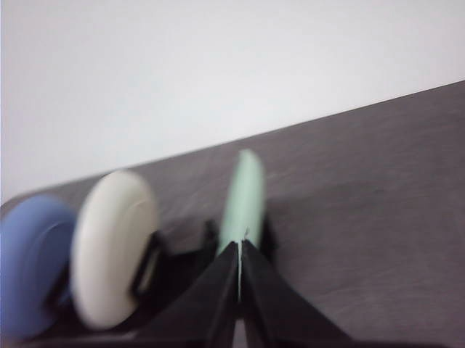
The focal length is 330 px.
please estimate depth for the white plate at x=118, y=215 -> The depth is 38.7 centimetres.
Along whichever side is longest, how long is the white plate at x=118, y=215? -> I'd guess 19.1 centimetres.
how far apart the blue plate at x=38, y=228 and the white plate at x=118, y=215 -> approx 13.1 centimetres
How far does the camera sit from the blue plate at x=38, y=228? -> Roughly 43.1 centimetres from the viewpoint.
